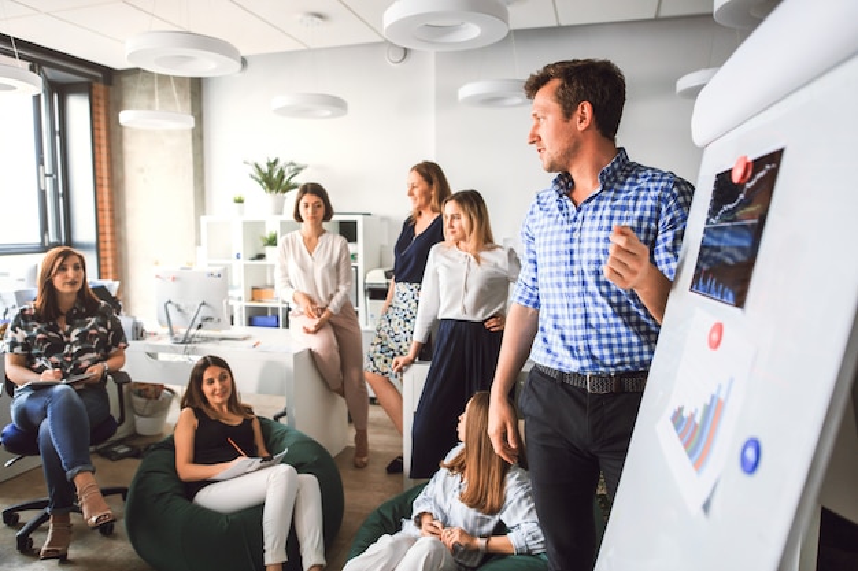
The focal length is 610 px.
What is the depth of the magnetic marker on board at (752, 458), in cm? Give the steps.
Endpoints: (753, 437), (747, 474)
Physical span ≈ 3.4 cm
Span in the image = √((753 - 747)² + (474 - 437)²) = 37 px
Depth = focal length × physical span / span in the image = 610 × 3.4 / 37 = 56.1 cm
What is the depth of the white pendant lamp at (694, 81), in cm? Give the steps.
Endpoints: (675, 93), (718, 67)
Physical span ≈ 28.9 cm
Span in the image = √((718 - 675)² + (93 - 67)²) = 50 px
Depth = focal length × physical span / span in the image = 610 × 28.9 / 50 = 352.6 cm
